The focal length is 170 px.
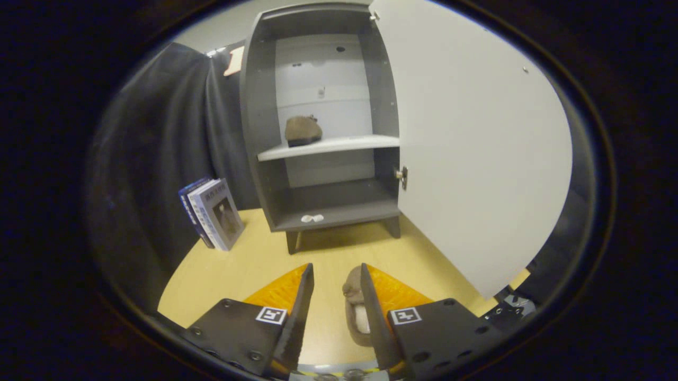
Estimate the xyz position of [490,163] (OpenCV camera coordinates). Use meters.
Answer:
(0.182, -0.048, 0.155)

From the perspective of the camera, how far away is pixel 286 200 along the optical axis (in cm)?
54.0

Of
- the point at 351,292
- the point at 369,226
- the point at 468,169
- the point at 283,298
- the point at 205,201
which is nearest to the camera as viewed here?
the point at 283,298

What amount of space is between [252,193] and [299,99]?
0.56 m

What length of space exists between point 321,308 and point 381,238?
306 millimetres

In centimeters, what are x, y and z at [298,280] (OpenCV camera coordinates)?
(-3.3, 6.9, 10.9)

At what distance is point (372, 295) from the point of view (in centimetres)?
9.1

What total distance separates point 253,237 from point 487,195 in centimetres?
66.6

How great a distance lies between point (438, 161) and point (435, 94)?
0.13 m

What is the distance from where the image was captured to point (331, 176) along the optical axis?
67.6 cm

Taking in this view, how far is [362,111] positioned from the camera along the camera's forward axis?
58.1 centimetres

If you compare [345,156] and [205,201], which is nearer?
[205,201]

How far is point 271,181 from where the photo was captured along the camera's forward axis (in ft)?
1.40

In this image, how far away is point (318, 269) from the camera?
1.361 ft

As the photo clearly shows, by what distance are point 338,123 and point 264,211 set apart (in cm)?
44.5

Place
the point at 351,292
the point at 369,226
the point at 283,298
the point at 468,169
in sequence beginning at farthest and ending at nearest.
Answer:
1. the point at 369,226
2. the point at 351,292
3. the point at 468,169
4. the point at 283,298

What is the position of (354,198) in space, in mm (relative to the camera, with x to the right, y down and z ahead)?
(30, 5, 530)

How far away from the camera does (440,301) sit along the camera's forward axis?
0.07 meters

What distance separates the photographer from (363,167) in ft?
2.23

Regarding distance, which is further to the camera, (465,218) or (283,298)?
(465,218)

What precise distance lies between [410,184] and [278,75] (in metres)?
0.64

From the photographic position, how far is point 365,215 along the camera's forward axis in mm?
437
